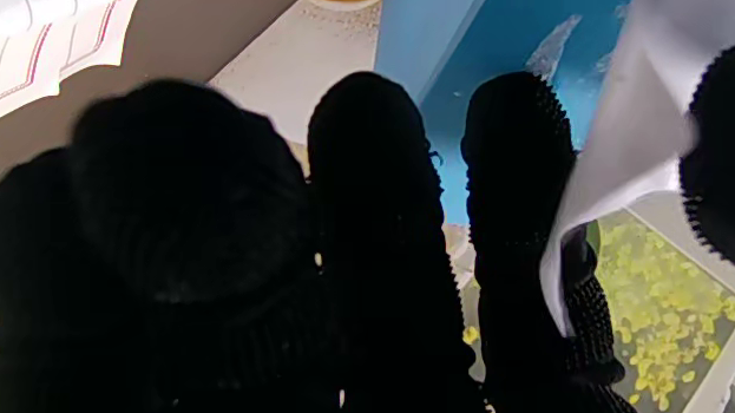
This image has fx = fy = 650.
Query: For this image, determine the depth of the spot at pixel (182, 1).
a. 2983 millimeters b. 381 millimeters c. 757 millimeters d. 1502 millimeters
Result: b
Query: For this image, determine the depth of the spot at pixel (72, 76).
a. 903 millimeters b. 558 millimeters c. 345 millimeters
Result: c
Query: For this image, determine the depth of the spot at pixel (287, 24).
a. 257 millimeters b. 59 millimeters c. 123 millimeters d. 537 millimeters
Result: d
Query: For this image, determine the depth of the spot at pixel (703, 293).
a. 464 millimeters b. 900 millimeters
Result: a
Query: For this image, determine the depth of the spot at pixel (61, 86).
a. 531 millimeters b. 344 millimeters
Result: b
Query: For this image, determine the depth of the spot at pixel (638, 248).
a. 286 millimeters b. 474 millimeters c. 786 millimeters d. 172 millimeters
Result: b
